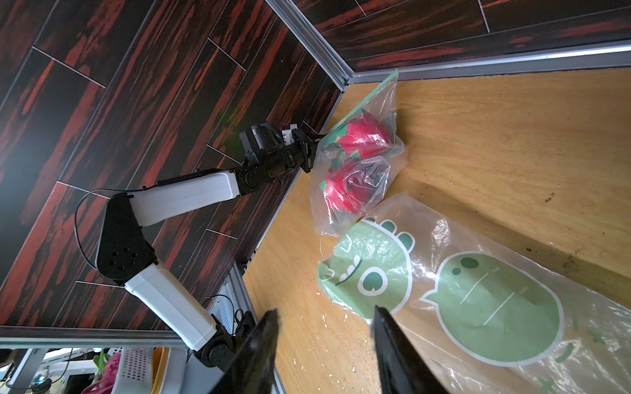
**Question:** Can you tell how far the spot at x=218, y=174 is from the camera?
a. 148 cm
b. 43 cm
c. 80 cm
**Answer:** b

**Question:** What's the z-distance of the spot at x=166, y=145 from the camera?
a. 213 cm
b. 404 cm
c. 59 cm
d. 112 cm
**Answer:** c

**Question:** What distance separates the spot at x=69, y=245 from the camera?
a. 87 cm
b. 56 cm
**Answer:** b

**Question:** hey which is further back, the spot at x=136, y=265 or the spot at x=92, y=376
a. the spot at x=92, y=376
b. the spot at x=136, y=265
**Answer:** a

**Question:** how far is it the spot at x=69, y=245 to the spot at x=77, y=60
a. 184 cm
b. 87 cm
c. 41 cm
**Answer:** c

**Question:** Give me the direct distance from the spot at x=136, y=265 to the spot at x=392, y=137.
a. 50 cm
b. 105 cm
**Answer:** a

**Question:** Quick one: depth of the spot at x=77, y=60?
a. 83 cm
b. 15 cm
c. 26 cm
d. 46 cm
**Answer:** d

